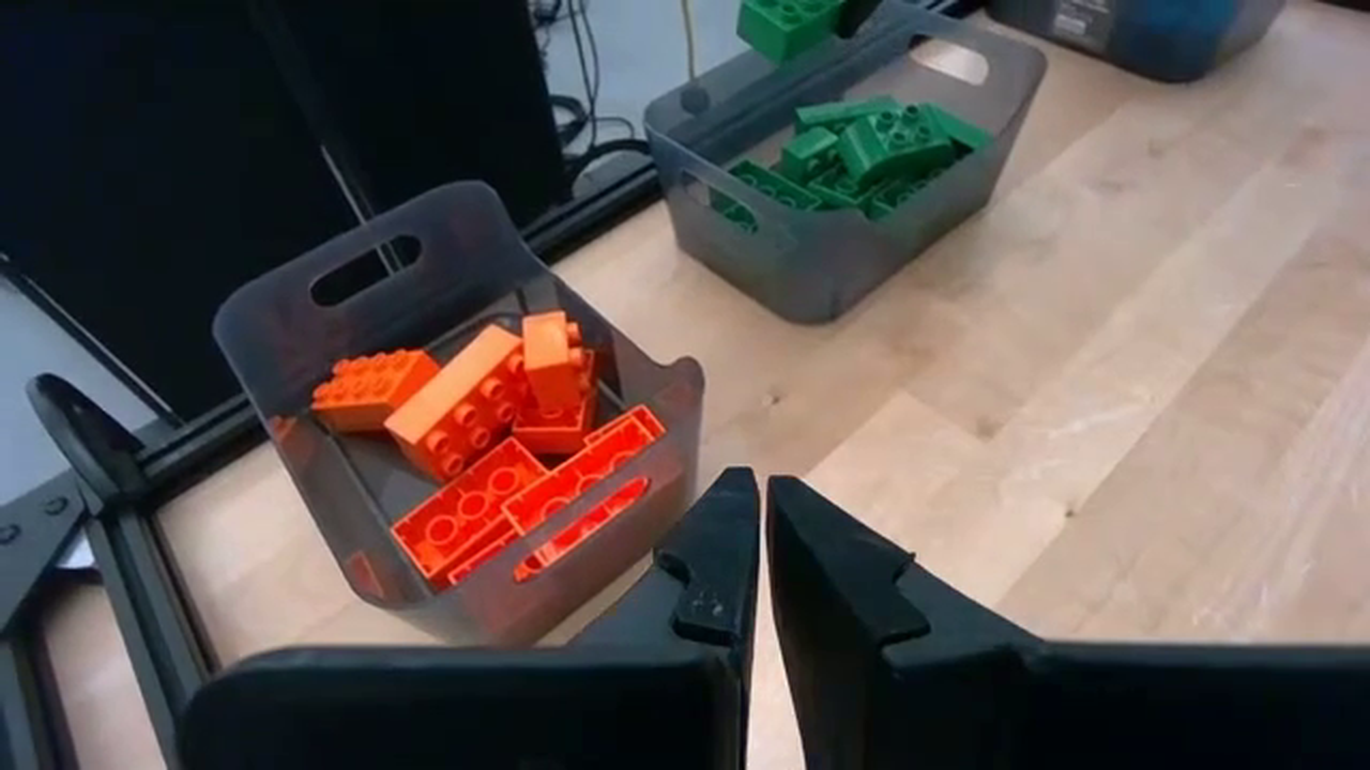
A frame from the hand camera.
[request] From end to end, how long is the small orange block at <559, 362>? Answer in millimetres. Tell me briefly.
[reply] Around 42 mm, longest side.
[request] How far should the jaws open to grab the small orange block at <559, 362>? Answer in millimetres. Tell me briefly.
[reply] Maybe 25 mm.
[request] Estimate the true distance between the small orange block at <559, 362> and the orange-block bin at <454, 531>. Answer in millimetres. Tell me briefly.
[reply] Roughly 82 mm in a straight line.
